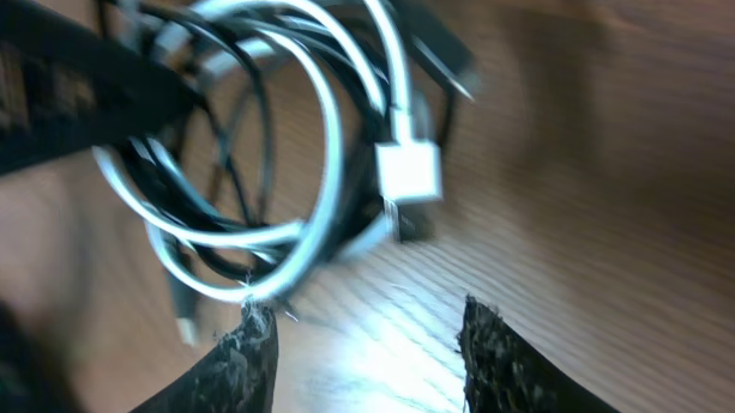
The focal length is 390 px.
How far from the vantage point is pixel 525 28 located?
0.174 meters

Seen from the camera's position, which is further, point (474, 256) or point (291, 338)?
point (291, 338)

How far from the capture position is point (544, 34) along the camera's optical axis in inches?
6.71

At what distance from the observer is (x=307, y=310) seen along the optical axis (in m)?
0.220

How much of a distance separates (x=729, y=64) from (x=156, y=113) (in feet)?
0.653

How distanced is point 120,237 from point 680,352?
356mm

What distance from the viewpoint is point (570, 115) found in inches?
6.46

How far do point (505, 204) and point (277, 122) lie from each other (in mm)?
142

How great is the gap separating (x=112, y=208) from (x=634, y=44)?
0.363 meters

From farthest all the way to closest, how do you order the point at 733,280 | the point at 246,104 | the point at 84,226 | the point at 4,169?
the point at 84,226 > the point at 246,104 > the point at 733,280 > the point at 4,169

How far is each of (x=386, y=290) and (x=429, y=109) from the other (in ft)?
0.306

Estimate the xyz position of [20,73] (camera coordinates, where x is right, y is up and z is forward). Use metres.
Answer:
(-0.090, 0.035, 0.099)

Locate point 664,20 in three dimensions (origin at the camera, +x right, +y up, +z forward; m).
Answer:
(0.115, 0.072, 0.151)

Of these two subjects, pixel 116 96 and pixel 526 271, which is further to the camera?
pixel 526 271

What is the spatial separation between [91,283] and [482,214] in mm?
329

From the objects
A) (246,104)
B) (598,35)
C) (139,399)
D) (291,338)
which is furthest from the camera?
(139,399)

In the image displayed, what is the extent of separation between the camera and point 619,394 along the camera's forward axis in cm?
15.1

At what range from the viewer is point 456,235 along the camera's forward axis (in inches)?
7.22

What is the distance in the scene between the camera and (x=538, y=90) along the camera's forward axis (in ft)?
0.559

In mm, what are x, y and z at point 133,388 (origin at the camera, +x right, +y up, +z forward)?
(-178, -139, 290)

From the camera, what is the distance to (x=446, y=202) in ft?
0.612

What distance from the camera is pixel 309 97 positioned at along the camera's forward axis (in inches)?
8.96

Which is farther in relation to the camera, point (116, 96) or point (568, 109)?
point (568, 109)
